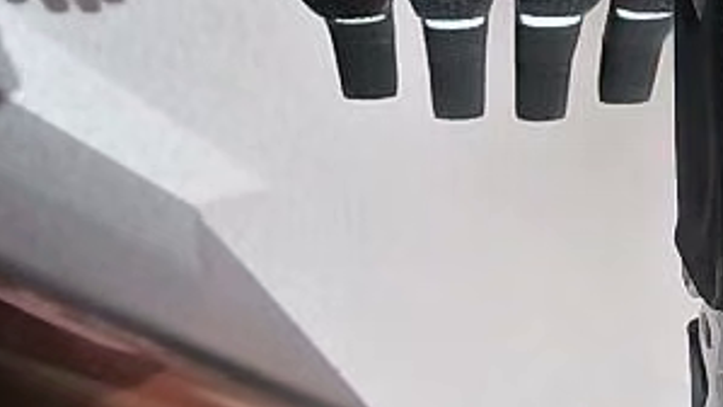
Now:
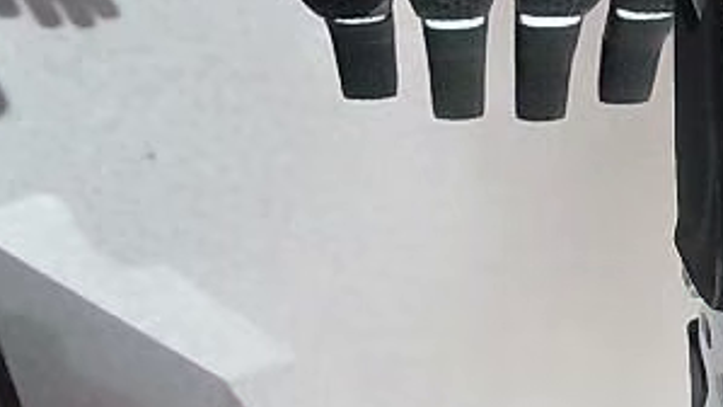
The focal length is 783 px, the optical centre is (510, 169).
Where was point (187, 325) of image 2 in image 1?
[144, 144]
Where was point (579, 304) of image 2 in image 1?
[568, 147]
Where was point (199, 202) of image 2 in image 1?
[142, 12]
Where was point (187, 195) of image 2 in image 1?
[127, 3]
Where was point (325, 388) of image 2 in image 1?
[301, 218]
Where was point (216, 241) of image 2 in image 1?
[166, 55]
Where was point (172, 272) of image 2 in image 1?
[122, 86]
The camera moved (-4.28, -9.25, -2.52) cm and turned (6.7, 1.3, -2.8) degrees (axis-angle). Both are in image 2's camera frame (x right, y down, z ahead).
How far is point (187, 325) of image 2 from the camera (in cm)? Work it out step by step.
In image 1: (144, 144)
Lens distortion: small
Corrected for the turn = (144, 144) rotated by (-6.7, -1.3, 2.8) degrees = (121, 217)
Shift in y = 217 - 325 = -108 px
Pixels from centre = 217 - 169 = 48 px
Depth = (focal length · move down - pixels from centre · move ahead) / shift = (783 · (-9.25) - 48 · (-2.52)) / (-108) = (-7242.75 - (-120.96)) / (-108) = -7121.79 / (-108) = 65.9 cm
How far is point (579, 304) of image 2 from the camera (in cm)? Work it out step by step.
In image 1: (568, 147)
Lens distortion: small
Corrected for the turn = (568, 147) rotated by (-6.7, -1.3, 2.8) degrees = (549, 241)
Shift in y = 241 - 304 = -63 px
Pixels from centre = 241 - 169 = 72 px
Depth = (focal length · move down - pixels from centre · move ahead) / shift = (783 · (-9.25) - 72 · (-2.52)) / (-63) = (-7242.75 - (-181.44)) / (-63) = -7061.31 / (-63) = 112.1 cm
